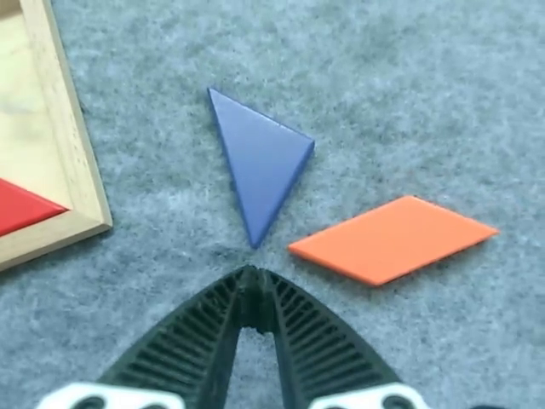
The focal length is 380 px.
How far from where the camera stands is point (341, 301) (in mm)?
147

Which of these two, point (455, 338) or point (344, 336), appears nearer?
point (344, 336)

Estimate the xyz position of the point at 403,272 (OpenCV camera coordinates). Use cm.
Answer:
(4.4, 2.5, 14.0)

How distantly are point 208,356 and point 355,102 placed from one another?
0.389ft

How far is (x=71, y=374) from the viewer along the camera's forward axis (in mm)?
138

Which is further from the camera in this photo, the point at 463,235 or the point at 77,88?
the point at 77,88

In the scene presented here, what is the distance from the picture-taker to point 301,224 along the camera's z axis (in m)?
0.152

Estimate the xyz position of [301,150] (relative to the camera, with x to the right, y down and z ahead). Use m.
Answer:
(0.007, -0.021, 0.151)

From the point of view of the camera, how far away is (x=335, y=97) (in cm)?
16.5

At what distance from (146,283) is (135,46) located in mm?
103

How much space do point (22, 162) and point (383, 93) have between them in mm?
151

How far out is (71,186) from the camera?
15.0cm

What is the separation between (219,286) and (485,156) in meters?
0.120

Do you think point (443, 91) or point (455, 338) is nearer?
point (455, 338)

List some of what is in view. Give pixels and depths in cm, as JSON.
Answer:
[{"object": "dark blue triangle", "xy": [261, 163], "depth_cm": 14.9}]

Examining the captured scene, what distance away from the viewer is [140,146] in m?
0.159

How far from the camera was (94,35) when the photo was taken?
0.563 feet

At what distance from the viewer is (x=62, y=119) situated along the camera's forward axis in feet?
0.518
